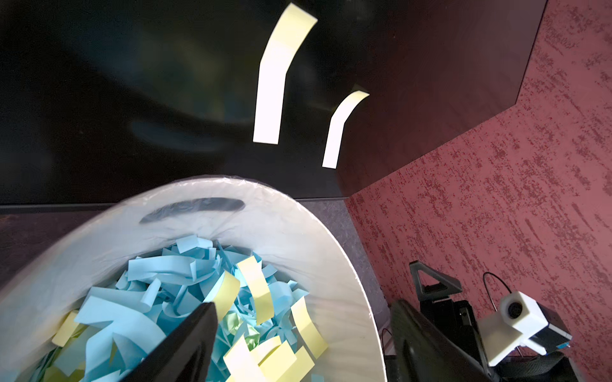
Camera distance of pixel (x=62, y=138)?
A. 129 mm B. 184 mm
A
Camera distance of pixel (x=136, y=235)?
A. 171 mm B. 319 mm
A
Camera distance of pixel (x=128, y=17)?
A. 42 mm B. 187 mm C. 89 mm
C
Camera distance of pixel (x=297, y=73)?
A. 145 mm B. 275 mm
A
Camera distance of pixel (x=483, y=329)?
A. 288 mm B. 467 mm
A
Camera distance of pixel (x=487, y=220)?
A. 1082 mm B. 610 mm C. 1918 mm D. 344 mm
B
